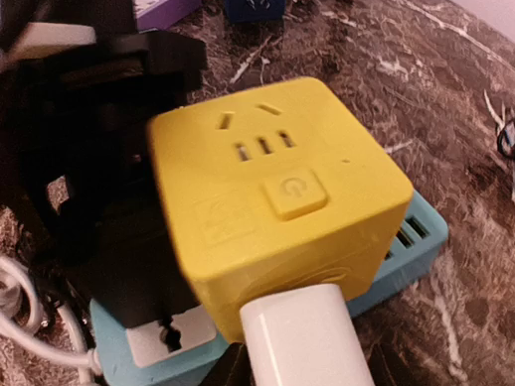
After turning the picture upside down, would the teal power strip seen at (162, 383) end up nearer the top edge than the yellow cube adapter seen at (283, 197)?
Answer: Yes.
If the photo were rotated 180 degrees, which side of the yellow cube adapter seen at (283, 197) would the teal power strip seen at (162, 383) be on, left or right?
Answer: Right.
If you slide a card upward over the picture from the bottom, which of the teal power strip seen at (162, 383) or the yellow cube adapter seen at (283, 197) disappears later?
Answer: The yellow cube adapter.
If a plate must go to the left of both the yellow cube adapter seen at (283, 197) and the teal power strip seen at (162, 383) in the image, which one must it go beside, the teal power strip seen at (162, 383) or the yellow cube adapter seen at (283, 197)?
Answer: The teal power strip.
